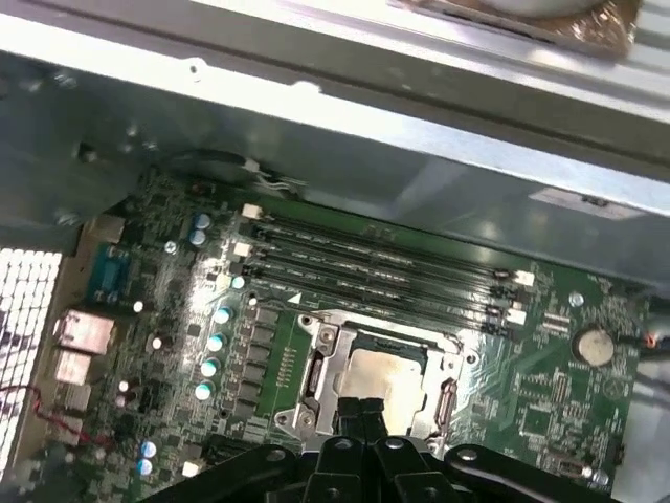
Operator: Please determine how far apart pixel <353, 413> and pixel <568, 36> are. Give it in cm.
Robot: around 26.4 cm
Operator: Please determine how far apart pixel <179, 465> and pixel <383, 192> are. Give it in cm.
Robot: around 18.1 cm
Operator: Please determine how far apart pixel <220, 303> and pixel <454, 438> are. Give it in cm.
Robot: around 15.0 cm
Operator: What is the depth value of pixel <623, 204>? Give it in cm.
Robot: around 8.6 cm
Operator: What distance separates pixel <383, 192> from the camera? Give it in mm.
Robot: around 178 mm
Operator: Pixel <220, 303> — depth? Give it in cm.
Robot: around 22.8 cm
